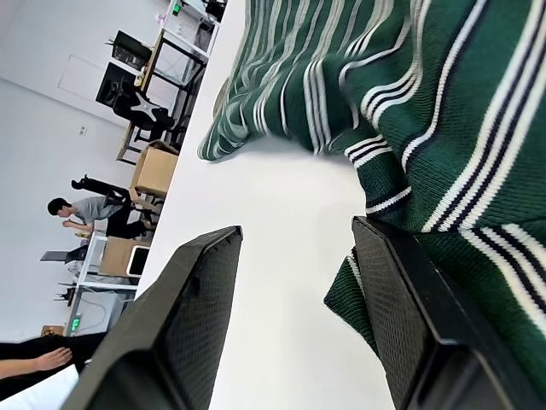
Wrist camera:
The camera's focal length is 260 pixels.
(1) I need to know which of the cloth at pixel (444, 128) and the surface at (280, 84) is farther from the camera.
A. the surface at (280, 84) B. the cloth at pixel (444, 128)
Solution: A.
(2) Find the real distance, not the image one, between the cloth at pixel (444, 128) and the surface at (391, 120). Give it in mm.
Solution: 18 millimetres.
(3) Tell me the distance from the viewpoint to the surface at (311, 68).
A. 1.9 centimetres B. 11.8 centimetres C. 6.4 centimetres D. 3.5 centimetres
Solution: B.
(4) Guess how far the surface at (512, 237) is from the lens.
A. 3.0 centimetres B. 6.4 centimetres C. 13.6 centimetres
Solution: B.
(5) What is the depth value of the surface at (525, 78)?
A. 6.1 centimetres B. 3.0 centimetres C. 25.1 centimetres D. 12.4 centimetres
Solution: A.
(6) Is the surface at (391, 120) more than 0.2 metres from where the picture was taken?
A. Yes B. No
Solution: B.
